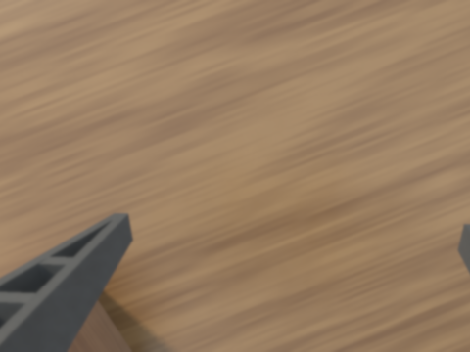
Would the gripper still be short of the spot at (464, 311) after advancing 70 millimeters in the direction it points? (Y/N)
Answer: N.
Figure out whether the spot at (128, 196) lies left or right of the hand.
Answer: left
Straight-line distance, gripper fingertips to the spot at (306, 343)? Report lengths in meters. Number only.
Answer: 0.084
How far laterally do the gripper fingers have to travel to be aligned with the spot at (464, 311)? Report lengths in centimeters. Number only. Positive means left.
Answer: -7.3
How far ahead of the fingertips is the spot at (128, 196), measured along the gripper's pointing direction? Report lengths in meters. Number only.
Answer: 0.051
